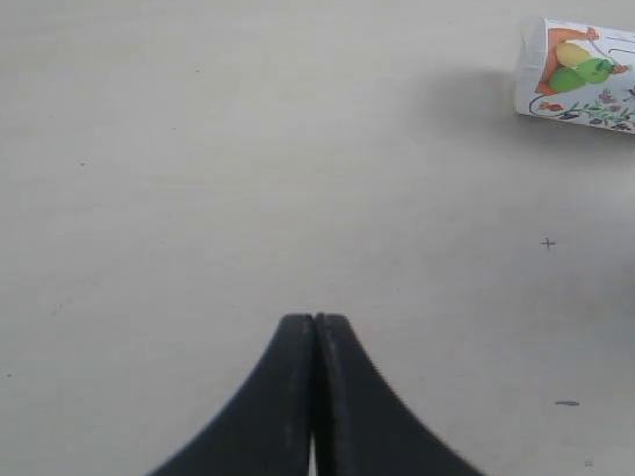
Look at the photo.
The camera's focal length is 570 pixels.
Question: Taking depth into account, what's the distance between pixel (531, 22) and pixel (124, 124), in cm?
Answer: Just about 36.2 centimetres.

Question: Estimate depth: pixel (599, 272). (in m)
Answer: About 0.387 metres from the camera.

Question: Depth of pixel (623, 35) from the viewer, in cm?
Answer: Estimated at 41.2 centimetres.

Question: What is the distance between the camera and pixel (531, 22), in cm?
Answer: Estimated at 50.6 centimetres.

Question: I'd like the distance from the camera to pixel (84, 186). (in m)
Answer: About 0.396 metres.

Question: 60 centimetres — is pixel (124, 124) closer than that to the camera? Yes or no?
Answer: Yes.

